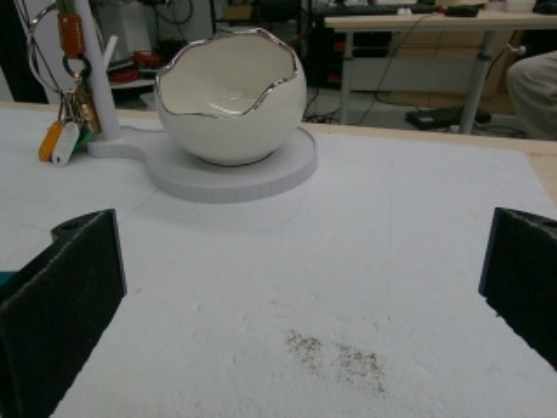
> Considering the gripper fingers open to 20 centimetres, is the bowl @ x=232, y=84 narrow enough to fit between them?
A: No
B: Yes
B
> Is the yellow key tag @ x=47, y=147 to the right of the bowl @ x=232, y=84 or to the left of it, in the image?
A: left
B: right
A
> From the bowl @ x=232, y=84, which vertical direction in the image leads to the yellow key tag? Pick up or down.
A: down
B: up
A
